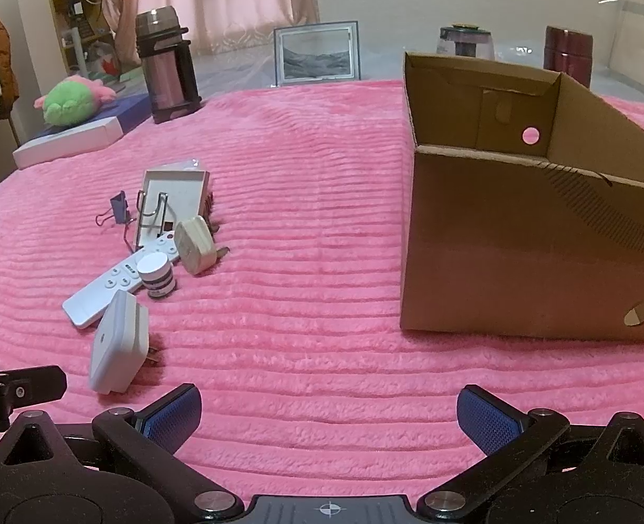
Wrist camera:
> The spot at pixel (95, 58) is less than 100 centimeters from camera, true? Return JSON.
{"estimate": false}
> camera to the spot at pixel (531, 52) distance pls
(Unit: centimeters) Round it. Return JSON.
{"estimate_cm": 114}
> please estimate depth for the spot at pixel (301, 502)
(Unit: centimeters) Round it. Return JSON.
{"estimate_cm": 6}
